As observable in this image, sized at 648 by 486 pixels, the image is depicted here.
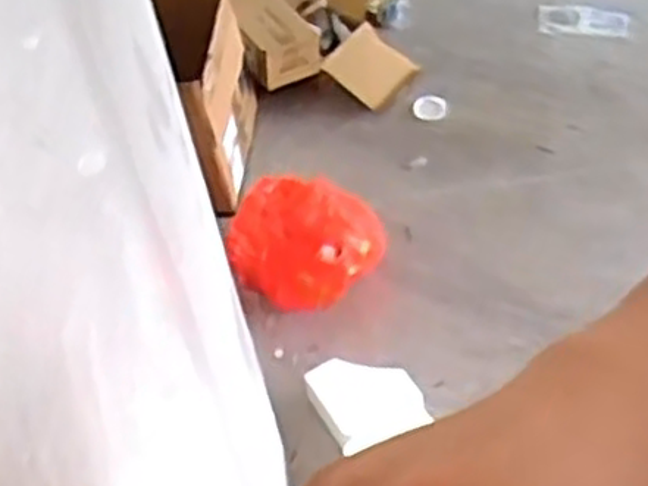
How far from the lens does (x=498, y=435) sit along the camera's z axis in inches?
9.30

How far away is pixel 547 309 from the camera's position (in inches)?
71.11

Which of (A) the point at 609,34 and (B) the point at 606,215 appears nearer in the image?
(B) the point at 606,215

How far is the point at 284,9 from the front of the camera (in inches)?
84.41

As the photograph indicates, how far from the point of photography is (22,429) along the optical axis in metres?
0.395

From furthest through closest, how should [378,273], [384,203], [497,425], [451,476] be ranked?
[384,203]
[378,273]
[497,425]
[451,476]

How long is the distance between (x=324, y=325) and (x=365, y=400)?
0.190 metres

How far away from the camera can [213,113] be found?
187.0cm

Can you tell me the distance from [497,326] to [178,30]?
0.777 m

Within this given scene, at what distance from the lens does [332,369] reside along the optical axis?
1.685m

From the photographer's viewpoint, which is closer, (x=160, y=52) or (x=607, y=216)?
(x=160, y=52)

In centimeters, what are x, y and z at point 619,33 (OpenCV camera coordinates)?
(66.8, -47.6, 225.6)

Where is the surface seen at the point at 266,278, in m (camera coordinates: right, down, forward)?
(-0.106, 0.065, 1.828)

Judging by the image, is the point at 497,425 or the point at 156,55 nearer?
the point at 497,425

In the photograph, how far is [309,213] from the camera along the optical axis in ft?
5.999

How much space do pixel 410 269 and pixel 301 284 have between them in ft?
0.698

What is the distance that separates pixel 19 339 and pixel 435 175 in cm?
168.8

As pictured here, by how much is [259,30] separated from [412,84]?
37.1 cm

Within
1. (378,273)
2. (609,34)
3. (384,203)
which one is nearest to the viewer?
(378,273)

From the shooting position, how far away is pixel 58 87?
1.764ft

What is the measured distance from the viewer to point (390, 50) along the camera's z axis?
223.4cm

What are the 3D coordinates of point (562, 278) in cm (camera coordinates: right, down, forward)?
(44.6, 6.6, 186.7)

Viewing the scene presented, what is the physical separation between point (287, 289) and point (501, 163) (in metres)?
0.570
